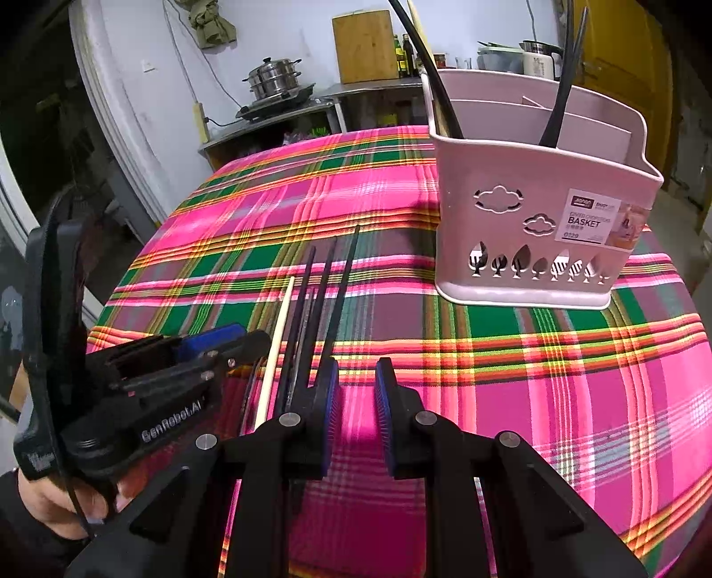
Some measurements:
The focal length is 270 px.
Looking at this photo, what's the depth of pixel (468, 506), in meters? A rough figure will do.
About 0.04 m.
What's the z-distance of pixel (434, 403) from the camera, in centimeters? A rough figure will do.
About 14 cm.
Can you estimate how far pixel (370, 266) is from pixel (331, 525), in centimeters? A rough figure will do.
About 18 cm.
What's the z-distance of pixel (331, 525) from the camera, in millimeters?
About 106 mm.
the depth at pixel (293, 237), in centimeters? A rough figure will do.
About 27 cm.
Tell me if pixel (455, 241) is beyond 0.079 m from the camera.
Yep.
